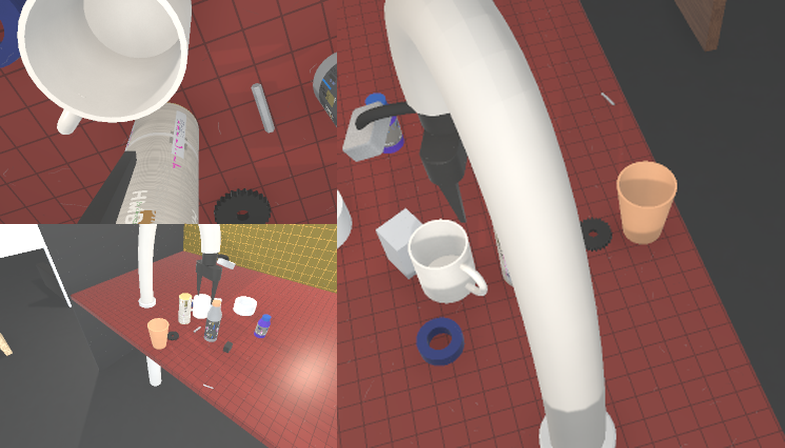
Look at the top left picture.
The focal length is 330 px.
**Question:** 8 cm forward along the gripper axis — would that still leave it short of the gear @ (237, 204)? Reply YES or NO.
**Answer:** YES.

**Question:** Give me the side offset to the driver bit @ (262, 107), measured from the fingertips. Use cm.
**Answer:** 2.3 cm right.

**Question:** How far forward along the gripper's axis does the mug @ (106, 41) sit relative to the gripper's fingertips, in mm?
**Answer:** 110 mm.

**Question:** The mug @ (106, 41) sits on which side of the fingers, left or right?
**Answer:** Left.

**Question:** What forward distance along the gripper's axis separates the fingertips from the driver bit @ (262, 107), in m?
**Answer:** 0.117 m.

